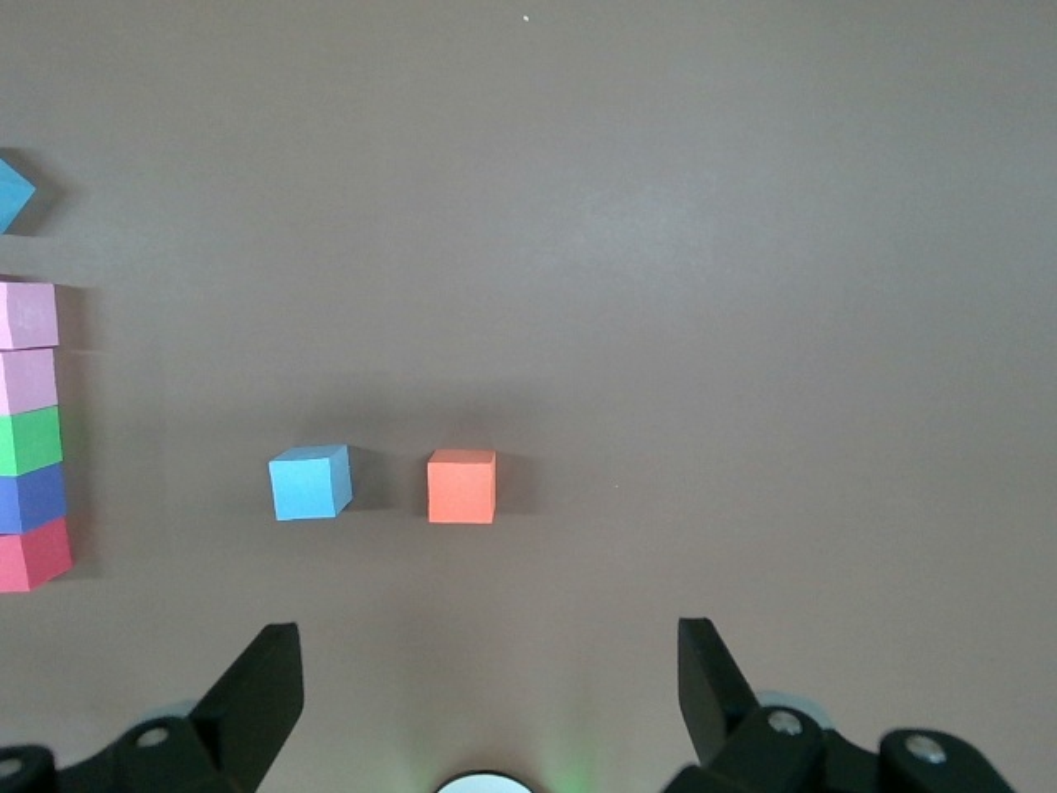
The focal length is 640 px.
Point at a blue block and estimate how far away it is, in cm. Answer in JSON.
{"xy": [309, 474], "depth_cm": 61.1}
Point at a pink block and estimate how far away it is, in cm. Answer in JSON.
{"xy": [27, 304], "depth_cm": 62.2}
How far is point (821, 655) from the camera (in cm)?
70.2
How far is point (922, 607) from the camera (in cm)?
69.3
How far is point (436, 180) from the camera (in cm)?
63.0
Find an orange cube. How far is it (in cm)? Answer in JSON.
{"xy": [459, 474], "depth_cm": 61.4}
